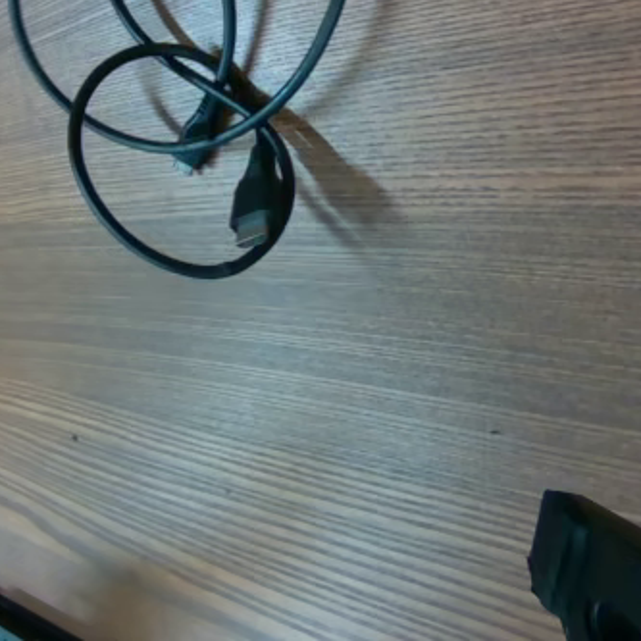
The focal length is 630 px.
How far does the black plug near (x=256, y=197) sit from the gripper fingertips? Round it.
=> 0.19 m
